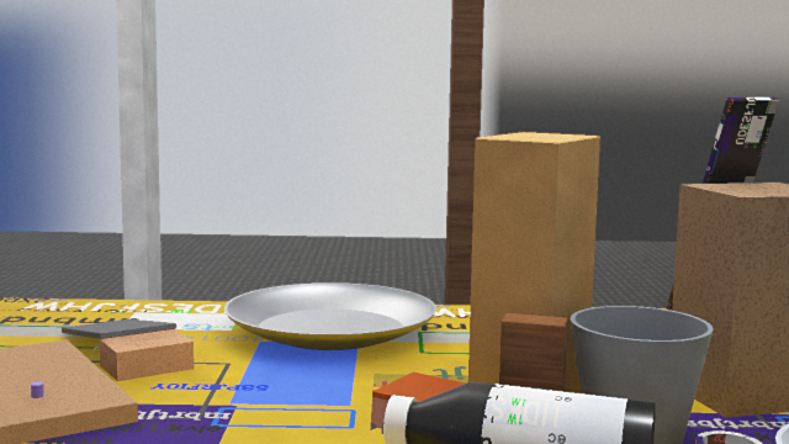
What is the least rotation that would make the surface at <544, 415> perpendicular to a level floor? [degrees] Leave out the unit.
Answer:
50
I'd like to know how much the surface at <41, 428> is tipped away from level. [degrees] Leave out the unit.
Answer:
90
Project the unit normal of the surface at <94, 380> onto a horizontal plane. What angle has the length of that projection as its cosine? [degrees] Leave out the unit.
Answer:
90
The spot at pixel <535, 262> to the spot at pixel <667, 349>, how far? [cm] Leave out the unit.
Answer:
10.5
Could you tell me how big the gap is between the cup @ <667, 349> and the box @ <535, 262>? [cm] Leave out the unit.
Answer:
1.0
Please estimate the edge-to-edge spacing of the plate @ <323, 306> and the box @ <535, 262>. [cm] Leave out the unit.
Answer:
9.8
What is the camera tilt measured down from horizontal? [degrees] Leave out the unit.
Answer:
9
